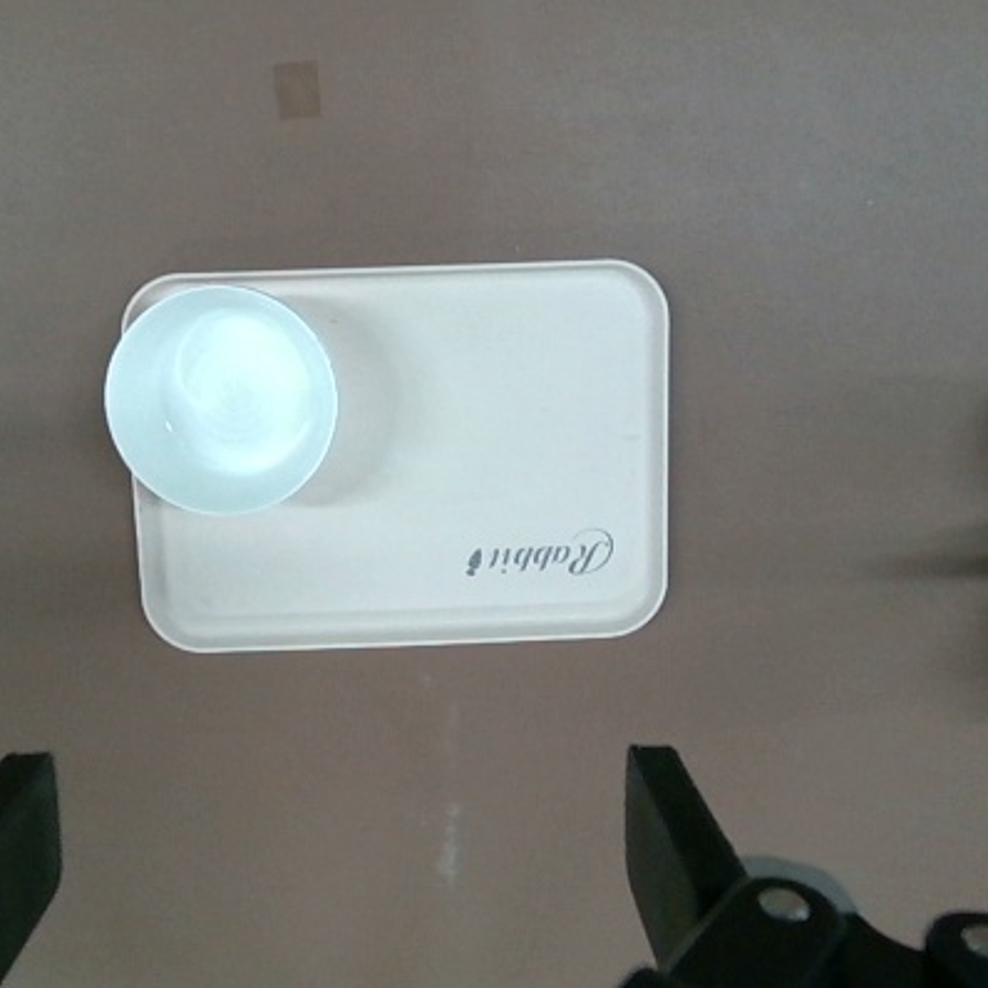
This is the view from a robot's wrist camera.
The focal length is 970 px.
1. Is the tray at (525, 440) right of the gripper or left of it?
right
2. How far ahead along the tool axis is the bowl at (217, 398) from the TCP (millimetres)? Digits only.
373
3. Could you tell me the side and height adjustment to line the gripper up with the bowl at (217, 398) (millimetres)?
left 96, up 32
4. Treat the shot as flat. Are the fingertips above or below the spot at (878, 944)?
above
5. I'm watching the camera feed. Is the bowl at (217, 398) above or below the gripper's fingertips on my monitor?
above
